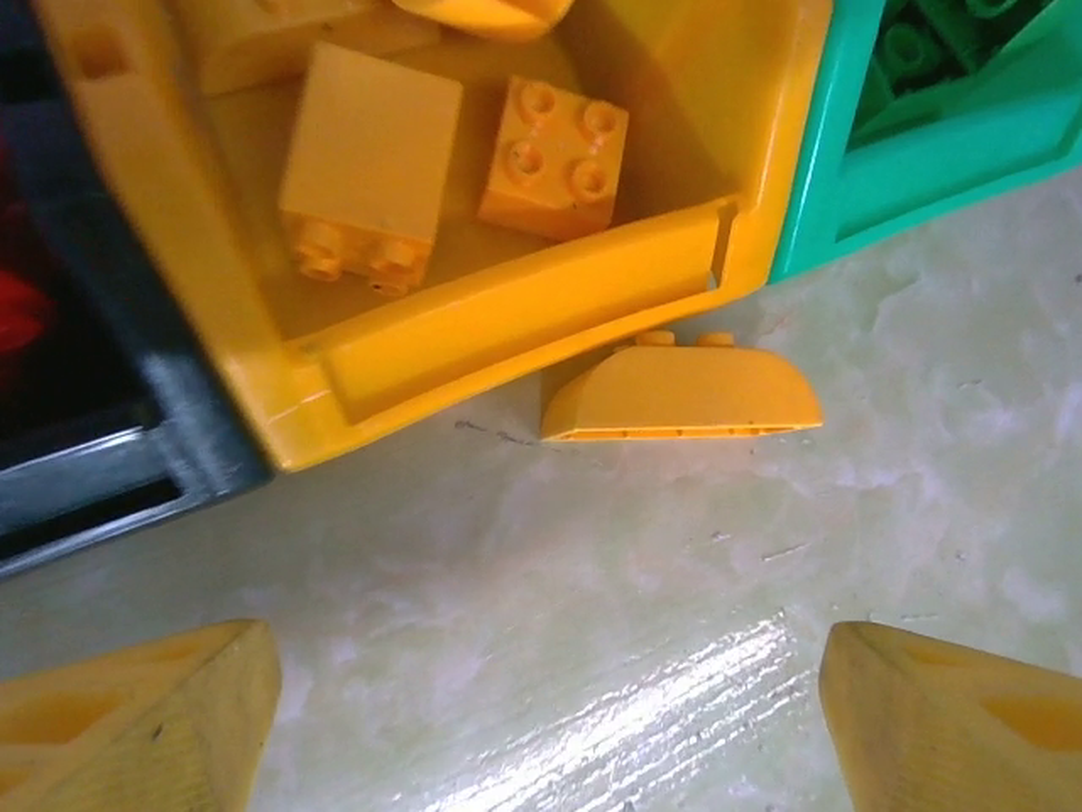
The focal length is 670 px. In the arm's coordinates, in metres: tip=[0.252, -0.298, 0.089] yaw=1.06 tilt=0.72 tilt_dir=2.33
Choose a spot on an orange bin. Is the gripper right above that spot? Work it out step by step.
Orange bin: pixel (509, 330)
Where the gripper would land: (473, 571)
Gap right in the picture ≈ -0.001 m
Gap up in the picture ≈ 0.050 m
Picture right, in the arm's axes = (cos(yaw), sin(yaw)) = (cos(1.06), sin(1.06)) = (0.489, 0.872)
Picture up, in the arm's axes = (-sin(yaw), cos(yaw)) = (-0.872, 0.489)
Move = gap right × picture right + gap up × picture up = -0.001 × (0.489, 0.872) + 0.050 × (-0.872, 0.489) = (-0.044, 0.024) m
Goal = tip + move = (0.252, -0.298) + (-0.044, 0.024) = (0.208, -0.274) m
Length of the move = √((-0.044)² + 0.024²) = 0.050 m
Lined up (within 0.02 m)? 0.050 ≥ 0.02, so no
